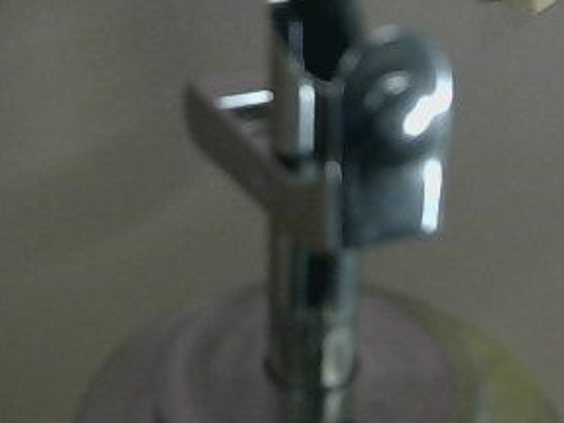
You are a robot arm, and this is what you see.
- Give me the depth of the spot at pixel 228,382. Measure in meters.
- Maybe 0.148 meters.
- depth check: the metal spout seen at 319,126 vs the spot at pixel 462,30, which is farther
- It's the spot at pixel 462,30.
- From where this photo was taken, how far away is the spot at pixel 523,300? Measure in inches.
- The camera is 19.9 inches from the spot at pixel 523,300.
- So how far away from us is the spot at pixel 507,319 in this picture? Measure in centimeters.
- The camera is 50.7 centimeters from the spot at pixel 507,319.
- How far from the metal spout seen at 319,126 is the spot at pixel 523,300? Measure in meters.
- Just about 0.411 meters.
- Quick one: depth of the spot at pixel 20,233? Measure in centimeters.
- 26.8 centimeters from the camera.
